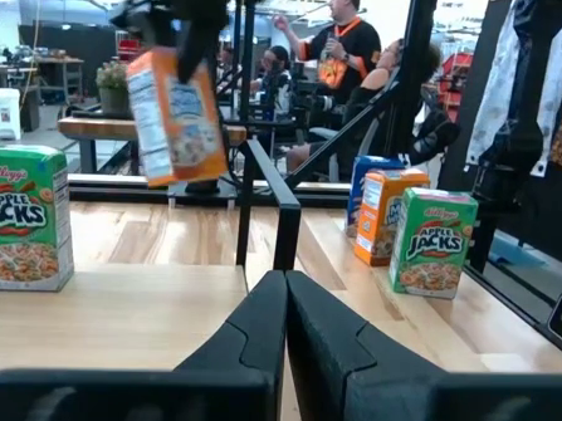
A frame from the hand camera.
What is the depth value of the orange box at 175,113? 37.2 centimeters
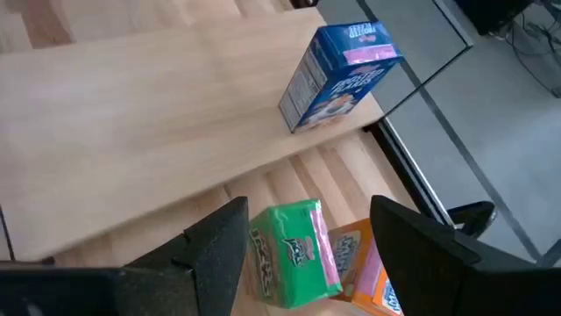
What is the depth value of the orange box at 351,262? 23.2 centimeters
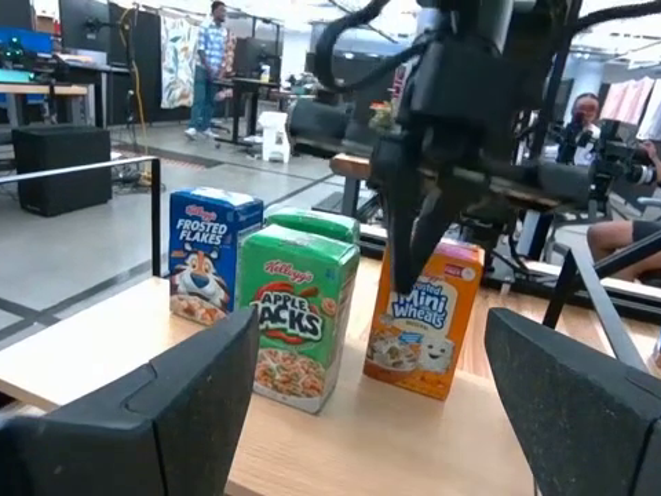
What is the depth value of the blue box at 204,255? 40.3 centimeters
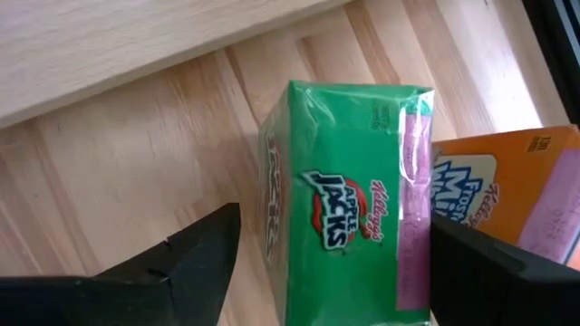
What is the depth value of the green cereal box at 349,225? 7.8 centimeters
